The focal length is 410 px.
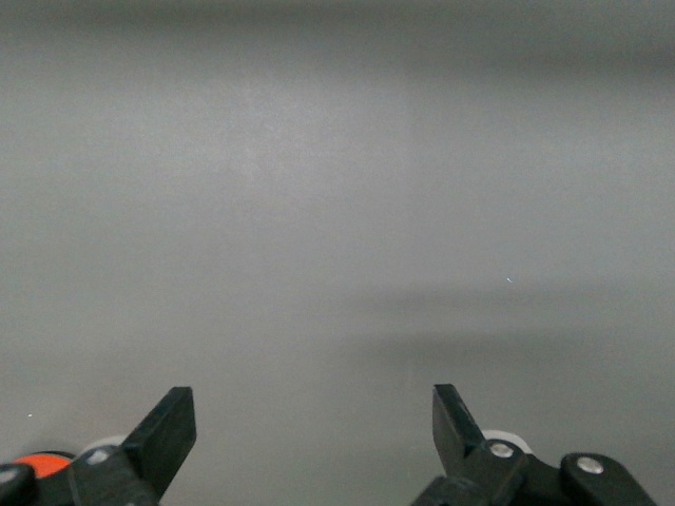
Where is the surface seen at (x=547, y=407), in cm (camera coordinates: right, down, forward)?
(30.0, 21.8, 58.8)

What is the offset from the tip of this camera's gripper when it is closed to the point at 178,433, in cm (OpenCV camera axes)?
(-4.4, -0.3, -2.7)

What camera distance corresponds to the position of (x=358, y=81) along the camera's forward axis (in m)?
0.527

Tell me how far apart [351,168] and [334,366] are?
27.7 centimetres

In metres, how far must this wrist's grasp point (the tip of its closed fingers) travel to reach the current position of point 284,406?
0.460

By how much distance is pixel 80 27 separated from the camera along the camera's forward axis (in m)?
0.521

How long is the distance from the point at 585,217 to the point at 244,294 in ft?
1.569

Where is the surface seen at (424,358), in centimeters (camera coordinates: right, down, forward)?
(11.9, 14.4, 58.0)

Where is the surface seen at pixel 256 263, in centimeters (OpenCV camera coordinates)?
(-11.5, 0.7, 56.2)

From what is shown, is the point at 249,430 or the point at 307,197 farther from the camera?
the point at 249,430

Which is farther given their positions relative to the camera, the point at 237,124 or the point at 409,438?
the point at 409,438

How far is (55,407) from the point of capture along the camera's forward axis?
23.47 inches

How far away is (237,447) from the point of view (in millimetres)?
602

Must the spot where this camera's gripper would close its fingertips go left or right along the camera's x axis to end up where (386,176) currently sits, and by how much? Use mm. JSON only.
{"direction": "right", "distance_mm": 71}

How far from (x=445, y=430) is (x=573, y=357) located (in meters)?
0.540

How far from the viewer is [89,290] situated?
1.869 feet

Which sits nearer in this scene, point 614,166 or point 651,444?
point 614,166

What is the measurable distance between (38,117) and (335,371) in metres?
0.528

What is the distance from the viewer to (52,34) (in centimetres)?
52.2

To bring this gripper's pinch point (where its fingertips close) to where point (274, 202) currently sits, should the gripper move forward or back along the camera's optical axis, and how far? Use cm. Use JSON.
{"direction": "forward", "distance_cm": 38.6}

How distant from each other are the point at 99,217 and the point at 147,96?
17.6cm

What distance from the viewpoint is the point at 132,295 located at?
1.871 ft

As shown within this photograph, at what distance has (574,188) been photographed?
0.544m

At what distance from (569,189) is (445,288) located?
21.1 cm

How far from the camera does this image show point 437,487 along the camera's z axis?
8.5 cm
